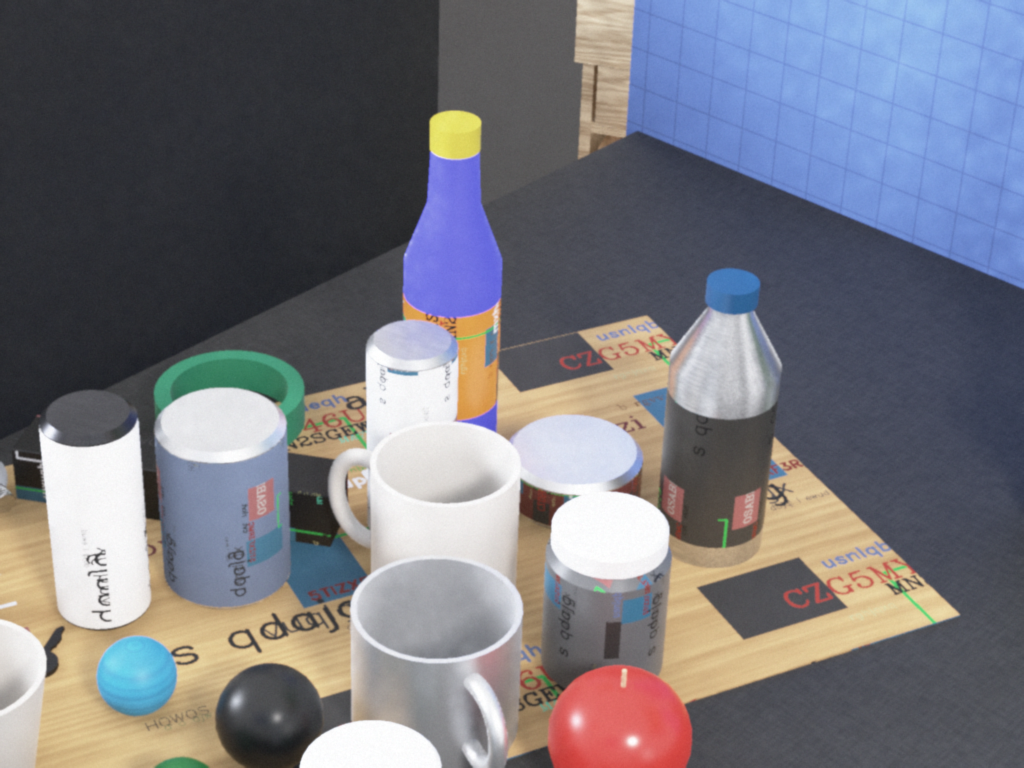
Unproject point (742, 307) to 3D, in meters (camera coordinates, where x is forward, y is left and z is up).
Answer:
(1.231, -0.130, 0.043)

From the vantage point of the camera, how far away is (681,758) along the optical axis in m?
1.110

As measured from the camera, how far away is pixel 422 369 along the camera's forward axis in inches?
48.90

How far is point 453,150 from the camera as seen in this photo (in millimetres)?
1277

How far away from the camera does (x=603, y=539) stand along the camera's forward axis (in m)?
1.163

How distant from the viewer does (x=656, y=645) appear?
1195 mm

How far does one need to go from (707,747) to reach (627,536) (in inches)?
4.83

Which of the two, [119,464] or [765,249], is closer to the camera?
[119,464]

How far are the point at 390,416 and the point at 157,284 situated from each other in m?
0.603

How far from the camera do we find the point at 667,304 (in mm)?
1572

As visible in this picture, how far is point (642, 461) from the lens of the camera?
134.6 centimetres

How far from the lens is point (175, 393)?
1.426 m

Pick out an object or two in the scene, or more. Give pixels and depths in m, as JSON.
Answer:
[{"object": "mug", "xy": [440, 626], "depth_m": 1.202}]

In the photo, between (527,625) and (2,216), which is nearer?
(527,625)

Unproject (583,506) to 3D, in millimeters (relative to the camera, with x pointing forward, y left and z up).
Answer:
(1188, -39, -67)

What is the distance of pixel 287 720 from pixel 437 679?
0.080 metres

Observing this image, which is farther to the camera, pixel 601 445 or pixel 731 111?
pixel 731 111

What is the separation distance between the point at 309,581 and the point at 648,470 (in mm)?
240
